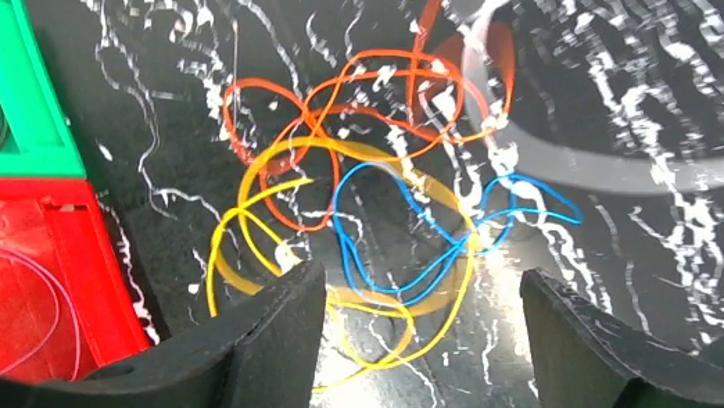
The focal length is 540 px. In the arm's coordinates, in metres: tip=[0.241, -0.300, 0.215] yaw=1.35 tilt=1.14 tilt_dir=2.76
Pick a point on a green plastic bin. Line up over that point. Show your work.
Green plastic bin: pixel (36, 147)
Where the gripper would land: (318, 313)
Gap right in the picture ~ -0.150 m
Gap up in the picture ~ 0.074 m
Picture right, in the arm's axes = (cos(yaw), sin(yaw)) = (cos(1.35), sin(1.35)) = (0.219, 0.976)
Picture up, in the arm's axes = (-sin(yaw), cos(yaw)) = (-0.976, 0.219)
Move = gap right * picture right + gap up * picture up = -0.150 * (0.219, 0.976) + 0.074 * (-0.976, 0.219) = (-0.105, -0.130) m
New position = tip + move = (0.241, -0.300) + (-0.105, -0.130) = (0.136, -0.430) m
Length of the move = sqrt((-0.105)**2 + (-0.130)**2) = 0.167 m
Lined up already (within 0.02 m)? 0.167 >= 0.02, so no
